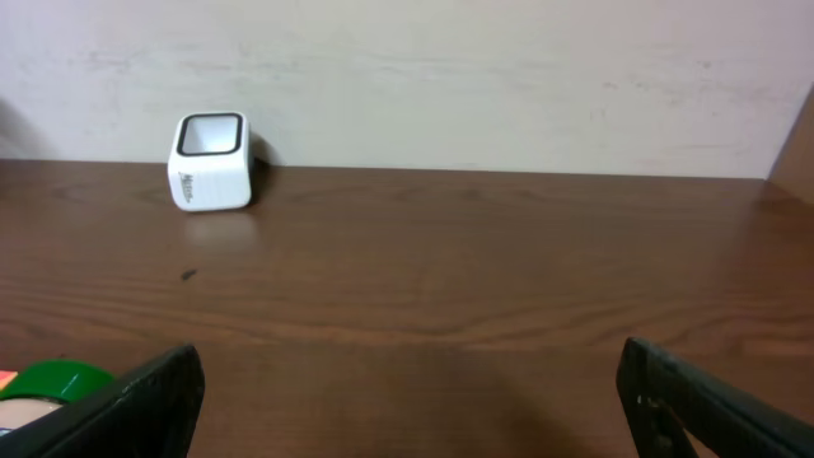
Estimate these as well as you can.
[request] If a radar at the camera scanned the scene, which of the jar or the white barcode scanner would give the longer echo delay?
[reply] the white barcode scanner
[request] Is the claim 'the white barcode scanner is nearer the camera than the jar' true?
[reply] no
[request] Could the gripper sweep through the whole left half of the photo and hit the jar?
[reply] yes
